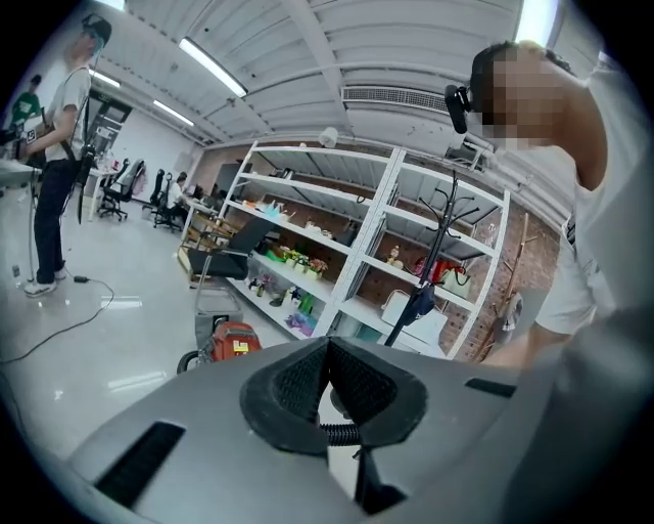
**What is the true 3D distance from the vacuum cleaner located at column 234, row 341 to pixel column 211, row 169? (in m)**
5.215

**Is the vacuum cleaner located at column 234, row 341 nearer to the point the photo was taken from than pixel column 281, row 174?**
Yes

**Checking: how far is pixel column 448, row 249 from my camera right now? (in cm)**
131.8

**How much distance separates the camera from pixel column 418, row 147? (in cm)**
152.8

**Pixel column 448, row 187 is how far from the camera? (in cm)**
105.5

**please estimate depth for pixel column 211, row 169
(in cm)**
349.7

